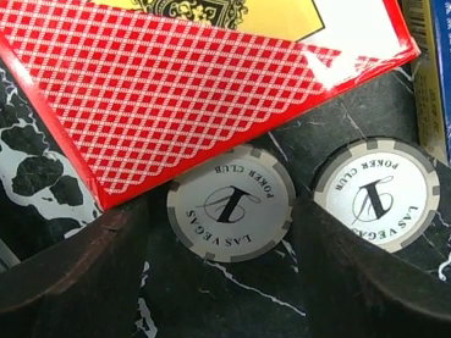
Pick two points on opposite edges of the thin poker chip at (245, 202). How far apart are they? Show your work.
Real size ≈ 4.0 cm
Endpoints: (178, 236), (290, 180)
Apparent size = √((290 - 178)² + (236 - 180)²) = 125 px
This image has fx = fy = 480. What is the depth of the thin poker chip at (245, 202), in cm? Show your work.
Distance = focal length × real size / apparent size = 480 × 4.0 / 125 = 15.4 cm
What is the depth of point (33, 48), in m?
0.114
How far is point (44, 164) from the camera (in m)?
0.145
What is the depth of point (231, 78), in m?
0.118
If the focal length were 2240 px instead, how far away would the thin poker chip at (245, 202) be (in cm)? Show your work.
Distance = focal length × real size / apparent size = 2240 × 4.0 / 125 = 71.7 cm
